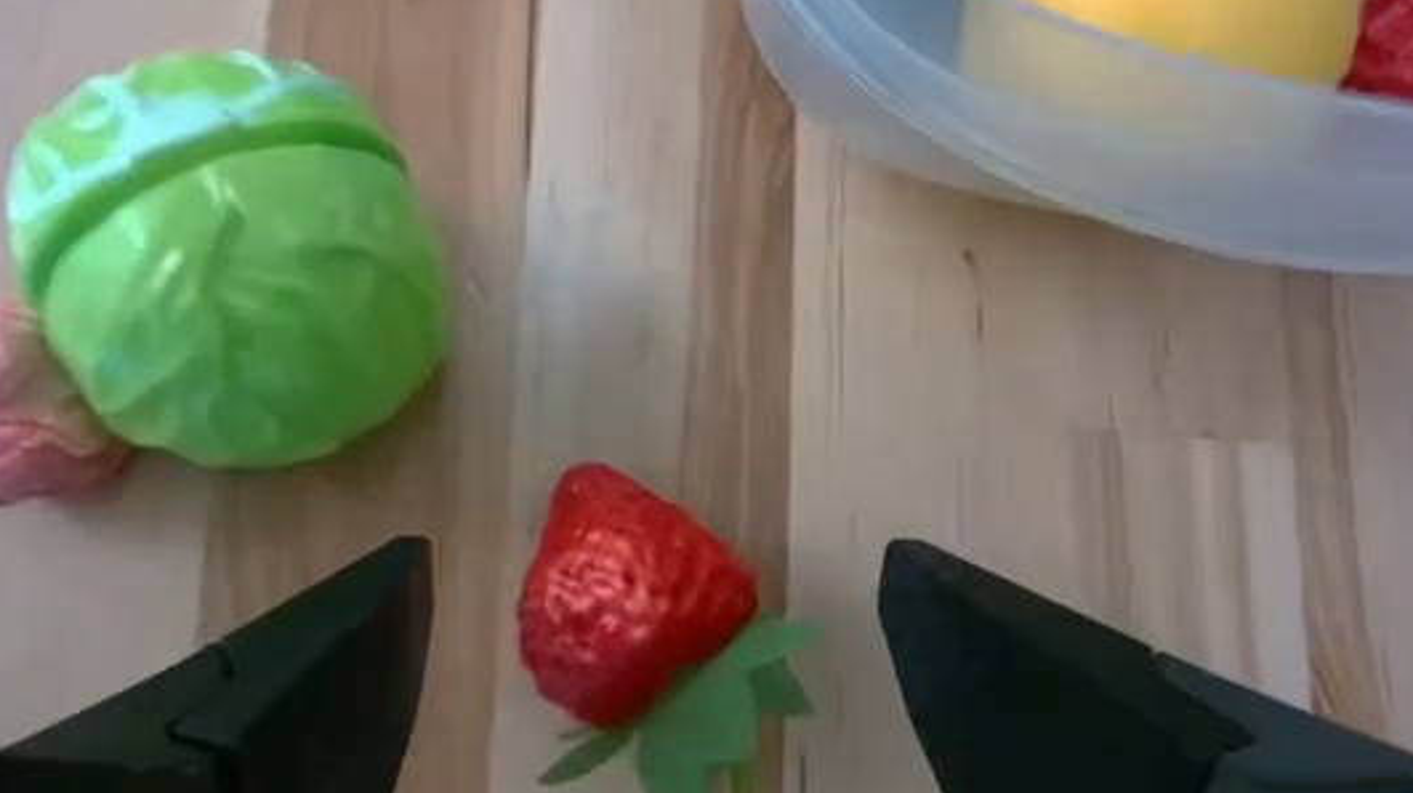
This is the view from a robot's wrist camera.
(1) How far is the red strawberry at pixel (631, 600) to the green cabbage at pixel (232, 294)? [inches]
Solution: The distance is about 2.1 in.
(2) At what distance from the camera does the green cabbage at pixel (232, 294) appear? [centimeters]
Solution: Depth: 8.9 cm.
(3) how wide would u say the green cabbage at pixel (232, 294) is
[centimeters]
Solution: I'd estimate 4.4 cm.
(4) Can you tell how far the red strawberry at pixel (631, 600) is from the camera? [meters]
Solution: It's 0.099 m away.
